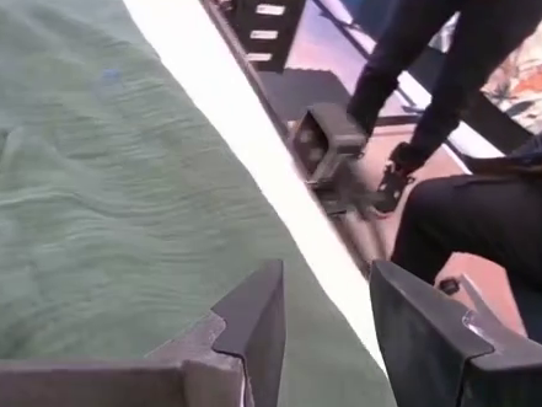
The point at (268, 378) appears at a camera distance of 0.077 metres.
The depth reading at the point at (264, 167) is 0.296 metres.
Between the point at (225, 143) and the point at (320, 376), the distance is 0.176 metres.
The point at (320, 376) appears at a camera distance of 0.196 metres.
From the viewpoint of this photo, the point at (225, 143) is 0.299 metres away.
